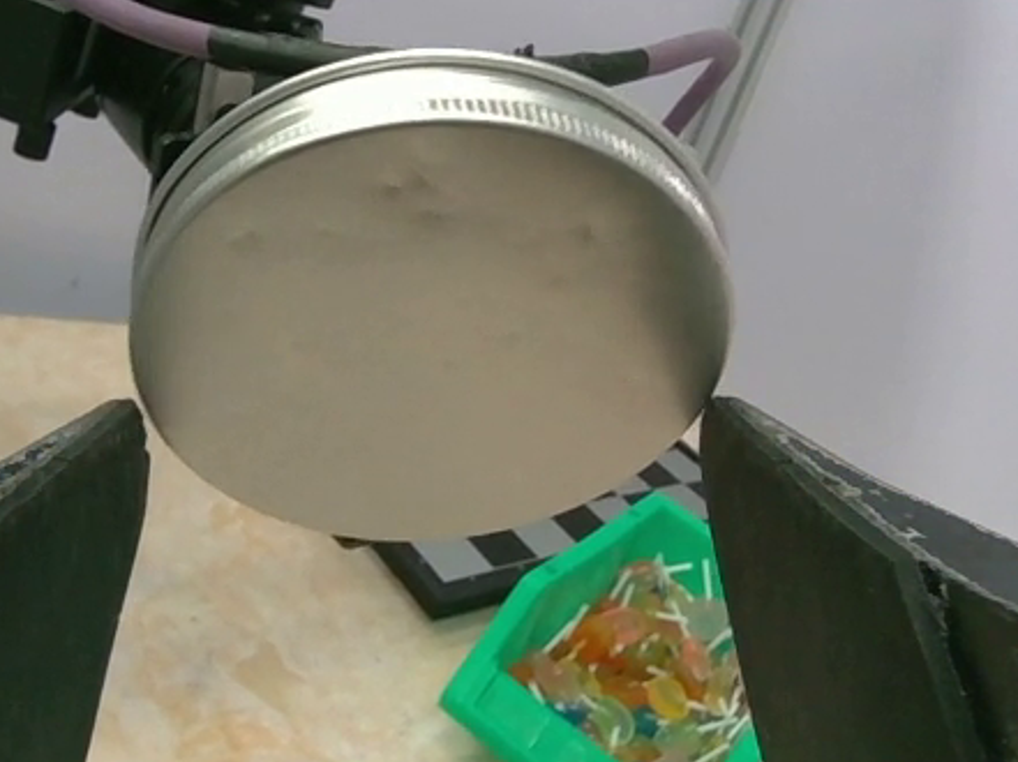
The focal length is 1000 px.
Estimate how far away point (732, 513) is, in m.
0.133
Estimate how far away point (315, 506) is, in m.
0.151
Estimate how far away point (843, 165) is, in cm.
79.8
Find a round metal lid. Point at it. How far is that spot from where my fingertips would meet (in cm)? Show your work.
Where the fingertips would meet: pixel (426, 424), depth ≈ 14.9 cm
Round metal lid: pixel (435, 289), depth ≈ 12.8 cm
Ahead = object depth - fingertip depth = 12.8 - 14.9 = -2.1 cm
Right of the fingertips ≈ 0.2 cm
Down from the fingertips ≈ -2.0 cm
Total distance = sqrt(ahead^2 + right^2 + down^2) = sqrt((-2.1)^2 + 0.2^2 + (-2.0)^2) = 2.9 cm
